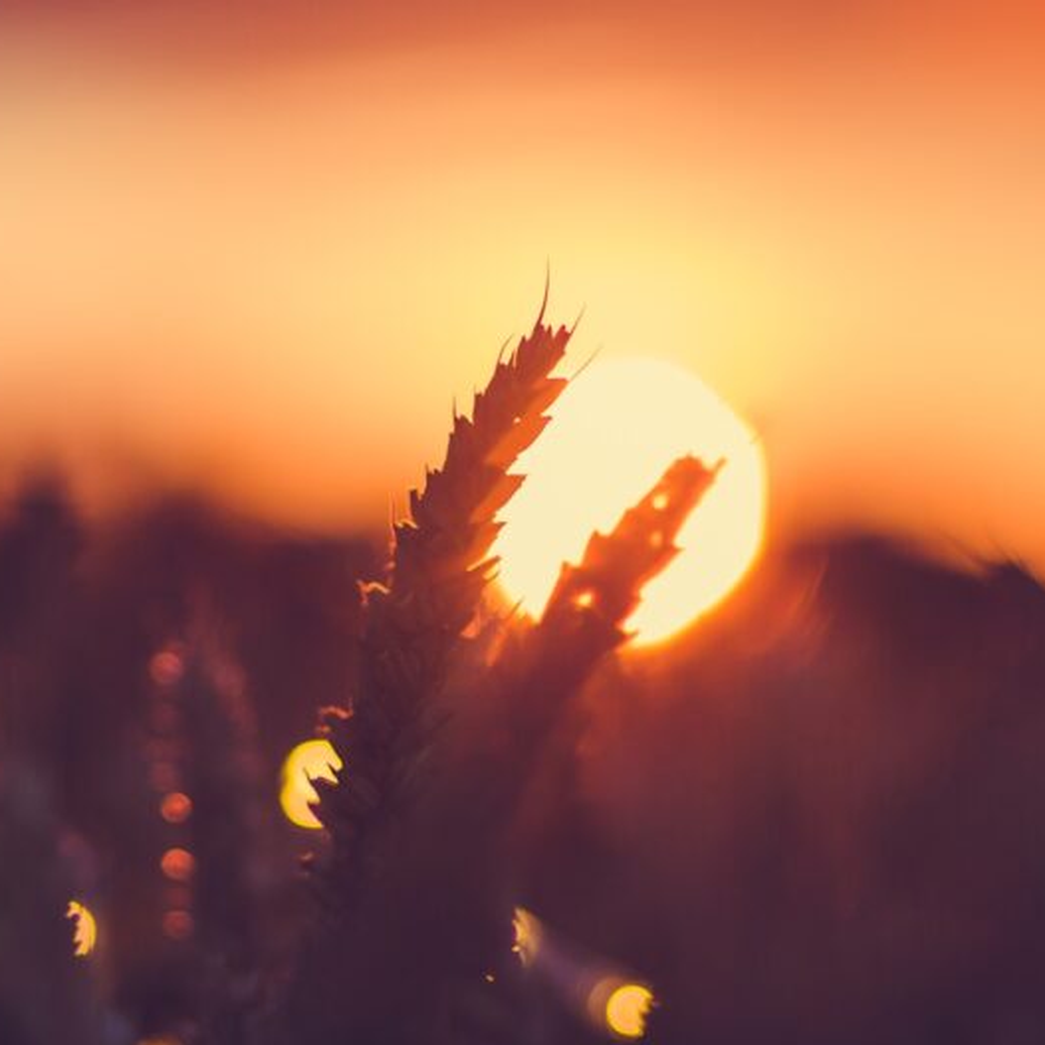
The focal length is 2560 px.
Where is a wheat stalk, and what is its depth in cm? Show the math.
Location: (429, 607)
Edge pixels: (324, 901), (542, 316)
Span in the image = √((542 - 324)² + (901 - 316)²) = 624 px
Real span ≈ 8.5 cm
Distance = focal length · real span / span in the image = 2560 · 8.5 / 624 = 34.9 cm
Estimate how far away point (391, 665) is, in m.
0.35
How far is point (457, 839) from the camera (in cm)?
33.3
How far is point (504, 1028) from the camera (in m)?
0.45
